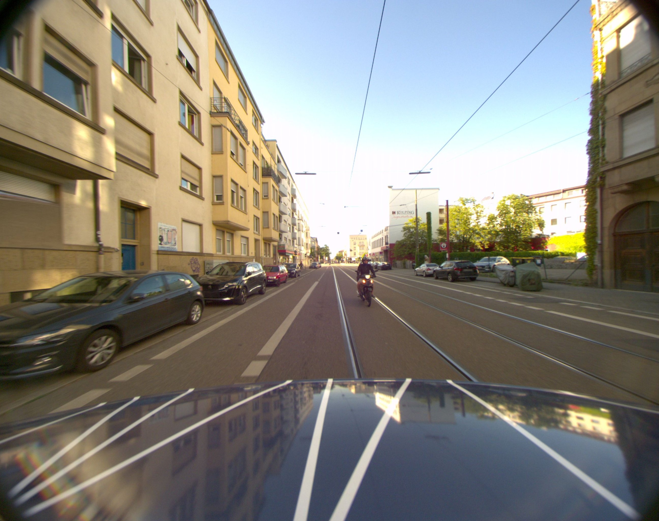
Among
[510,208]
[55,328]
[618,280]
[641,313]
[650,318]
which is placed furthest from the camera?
[510,208]

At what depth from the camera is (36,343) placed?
294 centimetres

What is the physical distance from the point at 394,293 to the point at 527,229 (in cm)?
4524

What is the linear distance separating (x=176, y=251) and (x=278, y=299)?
543 centimetres

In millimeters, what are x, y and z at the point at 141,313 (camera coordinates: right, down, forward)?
(-3539, 933, 4328)

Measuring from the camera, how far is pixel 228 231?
16.5m

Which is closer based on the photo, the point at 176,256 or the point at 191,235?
the point at 176,256

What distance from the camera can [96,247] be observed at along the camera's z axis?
23.5ft

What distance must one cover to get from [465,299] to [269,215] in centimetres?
2054

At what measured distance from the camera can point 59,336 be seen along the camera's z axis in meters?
3.12

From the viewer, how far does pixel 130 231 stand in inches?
368

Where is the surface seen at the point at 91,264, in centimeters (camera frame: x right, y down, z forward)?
(-736, 4, 713)

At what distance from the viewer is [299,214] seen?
54185mm

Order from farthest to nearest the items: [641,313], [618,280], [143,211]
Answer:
[618,280], [143,211], [641,313]

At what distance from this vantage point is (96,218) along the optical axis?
7.28 m

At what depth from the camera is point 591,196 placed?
11.0 meters

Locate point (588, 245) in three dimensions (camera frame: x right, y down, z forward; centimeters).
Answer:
(1247, -85, 1121)

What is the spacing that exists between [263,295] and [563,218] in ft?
215

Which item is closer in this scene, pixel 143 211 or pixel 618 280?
pixel 143 211

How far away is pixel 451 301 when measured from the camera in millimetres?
9323

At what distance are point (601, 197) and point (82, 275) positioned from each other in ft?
67.7

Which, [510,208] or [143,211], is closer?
[143,211]

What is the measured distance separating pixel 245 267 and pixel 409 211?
47.0m
